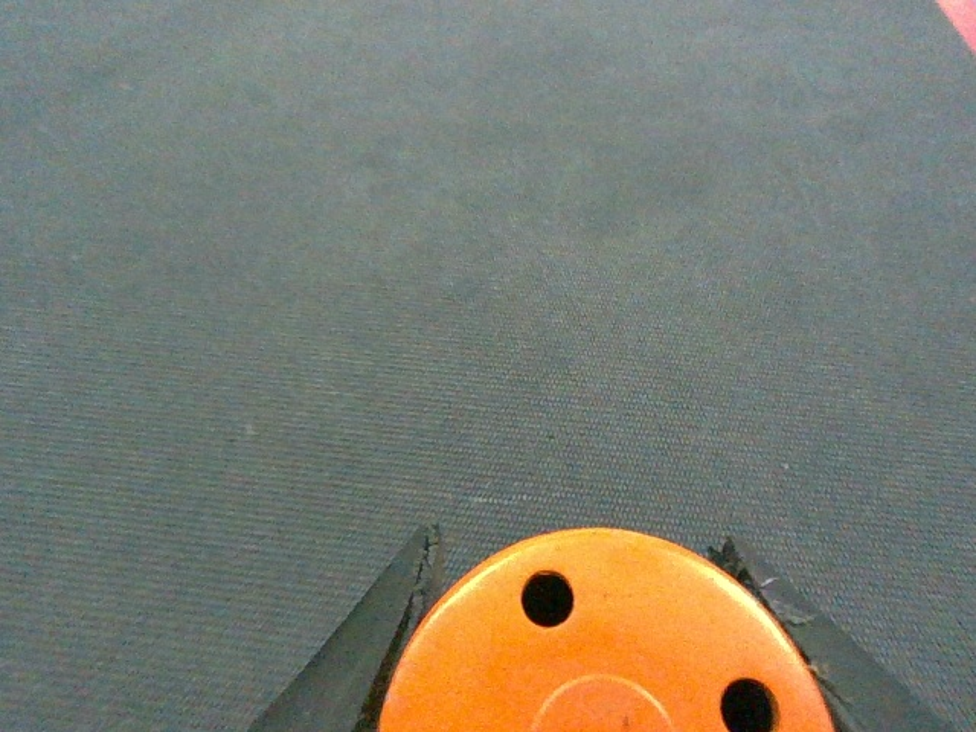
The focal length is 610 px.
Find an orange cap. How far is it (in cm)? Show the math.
Position in the image: (584, 629)
Opposite edges: (417, 630), (781, 630)
Size in pixels = 781 − 417 = 364 px
True size ≈ 4.1 cm
Depth = focal length × true size ÷ size in pixels = 610 × 4.1 ÷ 364 = 6.9 cm
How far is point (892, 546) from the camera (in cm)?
19.1
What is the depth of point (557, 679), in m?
0.07
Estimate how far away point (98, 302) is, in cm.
24.6
